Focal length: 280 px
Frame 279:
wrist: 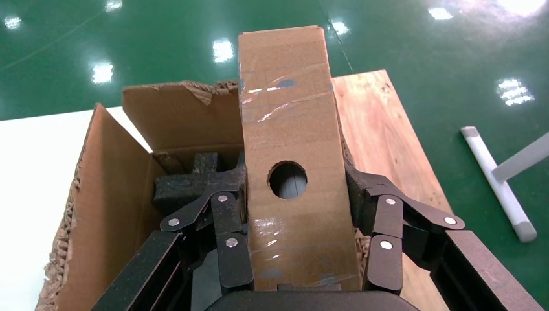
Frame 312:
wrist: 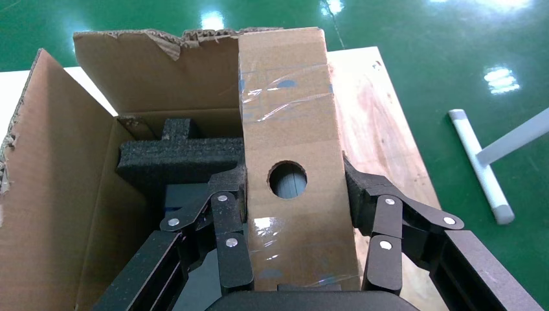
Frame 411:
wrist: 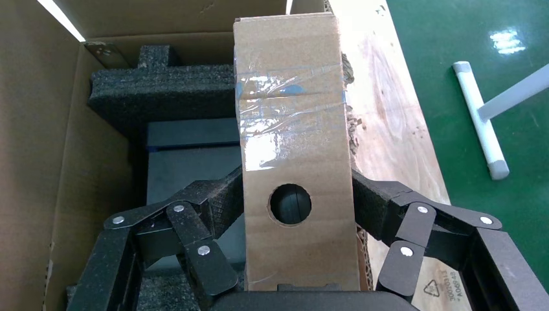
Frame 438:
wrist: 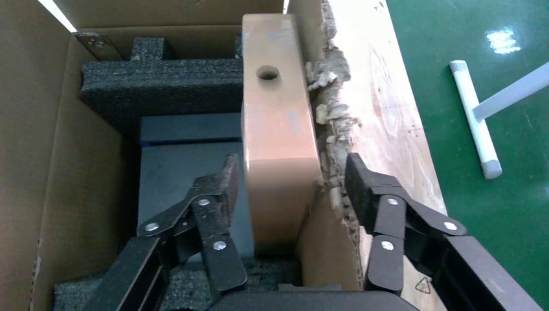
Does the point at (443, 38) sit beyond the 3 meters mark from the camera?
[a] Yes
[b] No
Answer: b
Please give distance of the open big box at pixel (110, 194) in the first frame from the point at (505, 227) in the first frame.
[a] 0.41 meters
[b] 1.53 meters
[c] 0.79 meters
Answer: b
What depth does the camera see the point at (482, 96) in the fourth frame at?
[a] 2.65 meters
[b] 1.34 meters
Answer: b
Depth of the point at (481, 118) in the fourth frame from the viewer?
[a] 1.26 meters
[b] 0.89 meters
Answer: a
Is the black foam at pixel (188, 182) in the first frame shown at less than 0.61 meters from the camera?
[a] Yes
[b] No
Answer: a
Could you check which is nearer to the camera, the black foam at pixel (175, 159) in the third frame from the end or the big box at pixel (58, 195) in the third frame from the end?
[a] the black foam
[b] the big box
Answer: b
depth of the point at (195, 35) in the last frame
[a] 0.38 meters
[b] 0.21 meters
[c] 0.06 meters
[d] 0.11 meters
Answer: a
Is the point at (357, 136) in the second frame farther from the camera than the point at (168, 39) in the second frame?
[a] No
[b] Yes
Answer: b
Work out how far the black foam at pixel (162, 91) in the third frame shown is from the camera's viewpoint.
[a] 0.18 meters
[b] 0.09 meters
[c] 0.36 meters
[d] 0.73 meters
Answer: c
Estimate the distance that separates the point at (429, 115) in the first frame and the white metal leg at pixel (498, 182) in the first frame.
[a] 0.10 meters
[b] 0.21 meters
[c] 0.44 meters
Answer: c
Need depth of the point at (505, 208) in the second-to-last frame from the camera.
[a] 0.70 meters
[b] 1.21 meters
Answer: b
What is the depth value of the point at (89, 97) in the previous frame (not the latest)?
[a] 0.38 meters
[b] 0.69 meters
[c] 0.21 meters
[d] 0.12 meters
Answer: a
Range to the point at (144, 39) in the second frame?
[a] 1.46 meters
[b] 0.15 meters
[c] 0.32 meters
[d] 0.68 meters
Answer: c
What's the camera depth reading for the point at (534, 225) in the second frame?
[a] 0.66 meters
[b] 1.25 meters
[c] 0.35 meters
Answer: b
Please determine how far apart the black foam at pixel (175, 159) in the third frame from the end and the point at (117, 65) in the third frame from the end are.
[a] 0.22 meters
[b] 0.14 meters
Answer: b
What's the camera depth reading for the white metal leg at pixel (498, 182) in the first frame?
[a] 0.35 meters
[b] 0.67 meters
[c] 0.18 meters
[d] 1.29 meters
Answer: d
